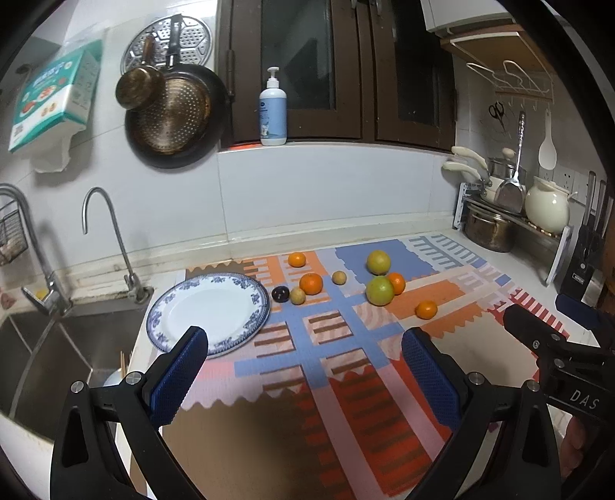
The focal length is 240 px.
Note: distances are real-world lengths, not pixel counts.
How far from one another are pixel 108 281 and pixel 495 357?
81.5 centimetres

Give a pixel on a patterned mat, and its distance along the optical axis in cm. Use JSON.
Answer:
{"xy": [346, 346], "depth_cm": 30.5}

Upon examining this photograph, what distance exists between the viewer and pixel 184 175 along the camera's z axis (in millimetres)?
427

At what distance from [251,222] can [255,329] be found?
27.8cm

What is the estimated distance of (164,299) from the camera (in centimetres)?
38.2

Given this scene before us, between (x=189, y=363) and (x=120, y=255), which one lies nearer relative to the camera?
(x=189, y=363)

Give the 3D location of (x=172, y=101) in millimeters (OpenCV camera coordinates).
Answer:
(-244, -295, 312)

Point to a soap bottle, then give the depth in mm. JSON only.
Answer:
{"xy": [273, 112], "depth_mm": 423}

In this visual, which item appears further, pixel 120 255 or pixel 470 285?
pixel 120 255

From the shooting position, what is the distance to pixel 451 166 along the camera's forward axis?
0.56 m

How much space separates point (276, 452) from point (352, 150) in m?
0.57

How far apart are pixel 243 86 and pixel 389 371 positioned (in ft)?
2.02

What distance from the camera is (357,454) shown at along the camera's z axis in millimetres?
172

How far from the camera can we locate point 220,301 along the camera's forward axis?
393 mm

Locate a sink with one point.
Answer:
(50,346)

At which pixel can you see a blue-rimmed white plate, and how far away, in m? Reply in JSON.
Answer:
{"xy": [210, 310], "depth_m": 0.373}

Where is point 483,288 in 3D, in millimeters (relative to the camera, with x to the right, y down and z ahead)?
(383, 59, 396)

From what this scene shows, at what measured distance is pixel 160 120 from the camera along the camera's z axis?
1.058ft

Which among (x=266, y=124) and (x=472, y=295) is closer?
(x=472, y=295)

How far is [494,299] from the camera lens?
14.22 inches

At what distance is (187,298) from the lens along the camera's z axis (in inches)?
15.63
